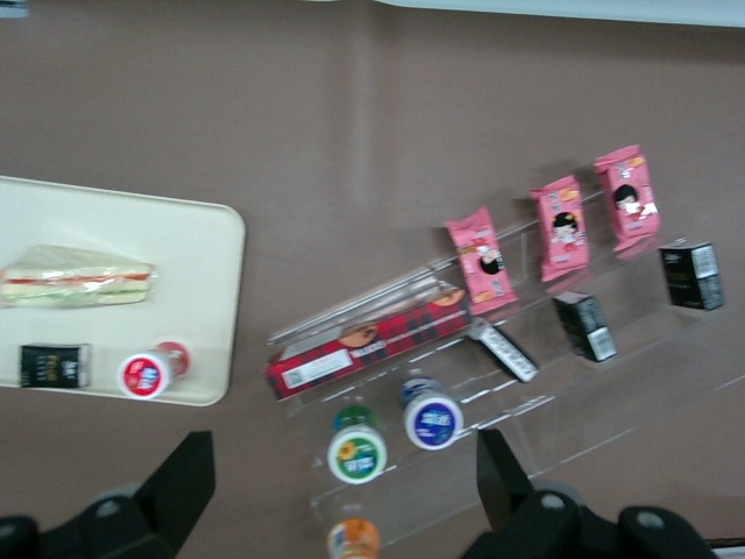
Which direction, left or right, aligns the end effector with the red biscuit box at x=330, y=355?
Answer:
left
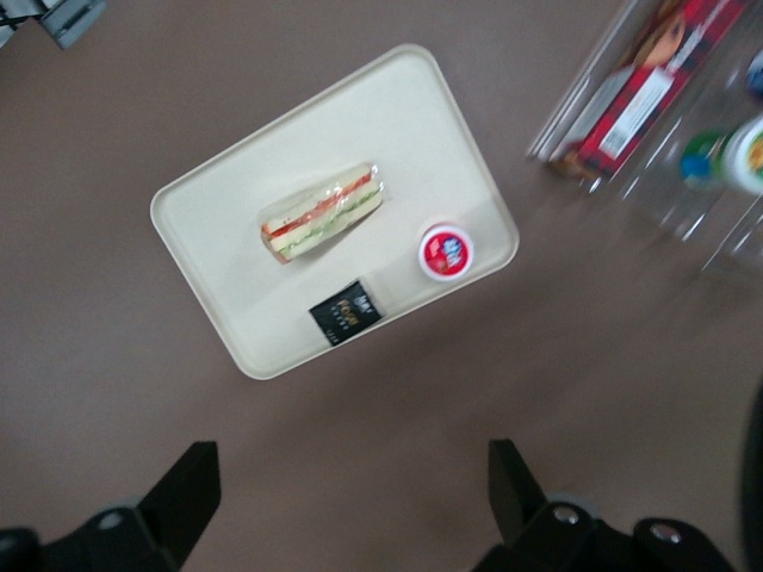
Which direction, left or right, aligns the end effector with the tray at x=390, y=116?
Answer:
right
